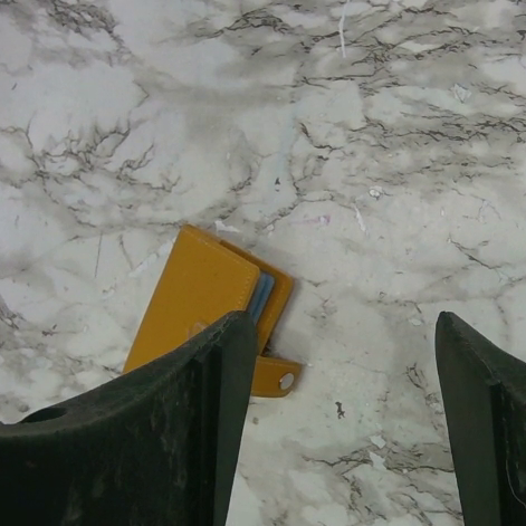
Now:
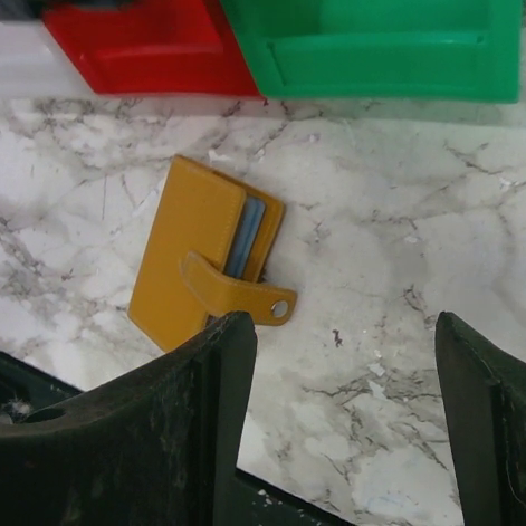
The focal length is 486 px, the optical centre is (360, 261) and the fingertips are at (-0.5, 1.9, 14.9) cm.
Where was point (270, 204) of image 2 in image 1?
[280, 280]
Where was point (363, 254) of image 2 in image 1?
[368, 331]
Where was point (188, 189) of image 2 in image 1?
[197, 259]
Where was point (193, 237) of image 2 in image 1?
[201, 306]
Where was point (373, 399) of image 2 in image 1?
[373, 469]
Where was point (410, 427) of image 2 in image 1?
[408, 497]
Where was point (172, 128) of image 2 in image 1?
[178, 195]
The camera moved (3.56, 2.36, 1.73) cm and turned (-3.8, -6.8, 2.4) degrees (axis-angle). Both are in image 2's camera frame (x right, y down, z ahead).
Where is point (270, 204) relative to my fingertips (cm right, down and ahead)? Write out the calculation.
In image 1: (280, 280)
Lens distortion: small
With the camera's turn undone = (280, 280) rotated by (3.8, 6.8, -2.4) degrees = (339, 250)
Disparity in x = 339 − 270 = 69 px
Pixels from centre = 339 − 360 = -21 px
Depth = (focal length × move right − pixels from centre × move ahead) / disparity = (486 × 3.56 − (-21) × 1.73) / 69 = (1730.16 − (-36.33)) / 69 = 1766.49 / 69 = 25.6 cm
Right of the camera = (x − centre x) × depth / focal length = (270 − 360) × 25.6 / 486 = -4.7 cm
Down from the camera = (y − centre y) × depth / focal length = (204 − 261) × 25.6 / 486 = -3.0 cm
Offset = (right, down, depth) − fingertips = (-4.7, -3.0, 25.6) − (-0.5, 1.9, 14.9) = (-4.2, -4.9, 10.7) cm
If I closed now, would that point be between the fingertips? no
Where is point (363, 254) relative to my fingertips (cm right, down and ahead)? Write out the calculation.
In image 1: (368, 331)
Lens distortion: small
With the camera's turn undone = (368, 331) rotated by (3.8, 6.8, -2.4) degrees = (428, 297)
Disparity in x = 428 − 363 = 65 px
Pixels from centre = 428 − 360 = 68 px
Depth = (focal length × move right − pixels from centre × move ahead) / disparity = (486 × 3.56 − 68 × 1.73) / 65 = (1730.16 − 117.64) / 65 = 1612.52 / 65 = 24.8 cm
Right of the camera = (x − centre x) × depth / focal length = (363 − 360) × 24.8 / 486 = 0.2 cm
Down from the camera = (y − centre y) × depth / focal length = (254 − 261) × 24.8 / 486 = -0.4 cm
Offset = (right, down, depth) − fingertips = (0.2, -0.4, 24.8) − (-0.5, 1.9, 14.9) = (0.7, -2.3, 9.9) cm
If I closed now, would that point be between the fingertips? no
